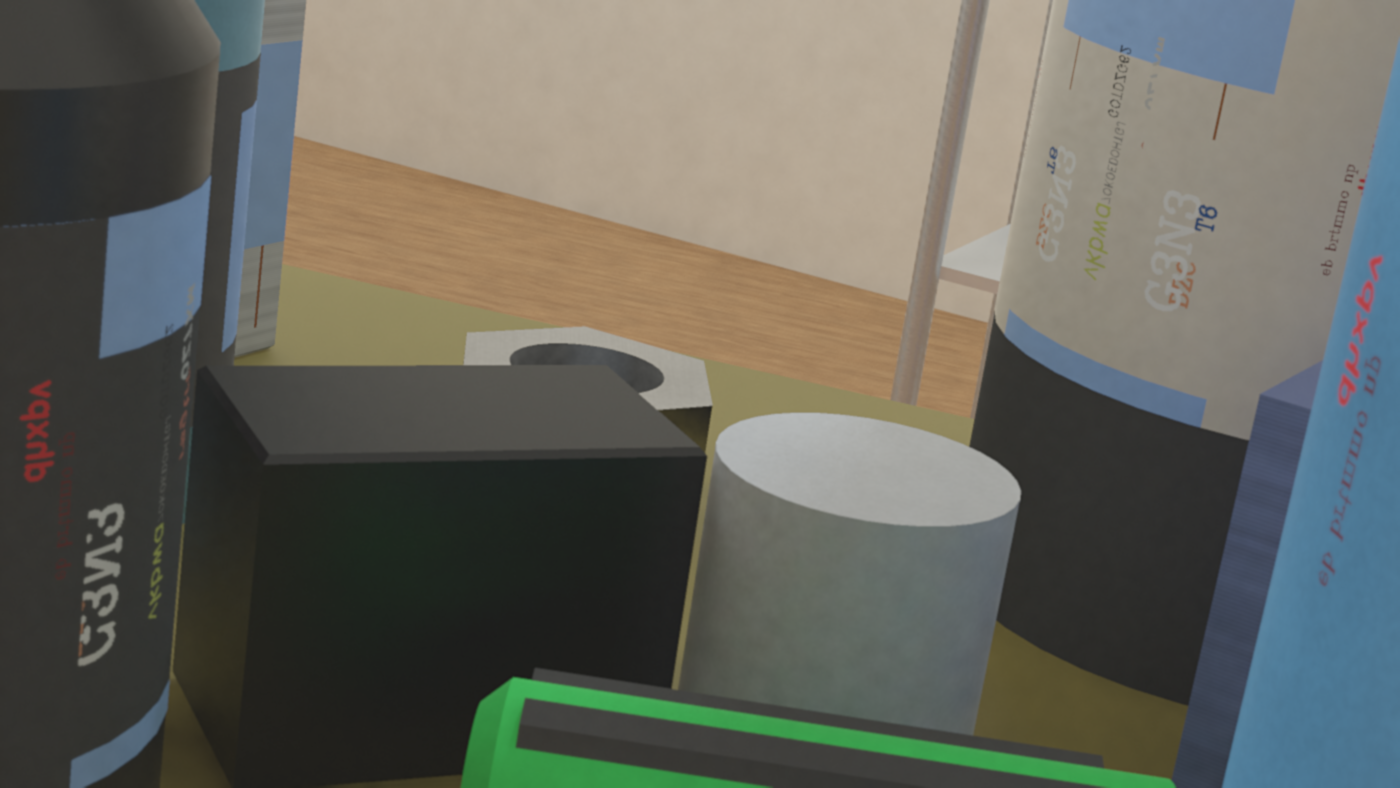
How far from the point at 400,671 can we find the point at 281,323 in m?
0.176

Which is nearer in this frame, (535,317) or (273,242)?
(273,242)

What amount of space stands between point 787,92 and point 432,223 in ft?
2.015

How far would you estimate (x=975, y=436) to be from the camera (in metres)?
0.368

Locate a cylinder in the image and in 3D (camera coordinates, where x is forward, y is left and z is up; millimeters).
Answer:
(849, 570), at (272, -17, -20)

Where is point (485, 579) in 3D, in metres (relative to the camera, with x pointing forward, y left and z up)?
(0.278, 0.025, -0.022)

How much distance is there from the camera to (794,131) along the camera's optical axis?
389.7 cm

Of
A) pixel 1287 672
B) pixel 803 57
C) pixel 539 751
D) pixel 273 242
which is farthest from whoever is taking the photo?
pixel 803 57

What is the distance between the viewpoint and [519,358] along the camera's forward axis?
1.254 feet

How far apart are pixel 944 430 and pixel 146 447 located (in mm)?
226

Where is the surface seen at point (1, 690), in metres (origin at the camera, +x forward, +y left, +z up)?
(0.230, 0.067, -0.028)

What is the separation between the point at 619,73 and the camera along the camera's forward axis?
4.017 metres

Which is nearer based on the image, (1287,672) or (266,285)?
(1287,672)

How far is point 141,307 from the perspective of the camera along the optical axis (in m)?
0.229

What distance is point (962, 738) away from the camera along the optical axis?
0.846ft

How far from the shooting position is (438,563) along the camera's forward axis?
27.5 centimetres

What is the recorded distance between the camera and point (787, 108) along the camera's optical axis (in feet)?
12.774

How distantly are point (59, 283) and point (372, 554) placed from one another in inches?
2.47
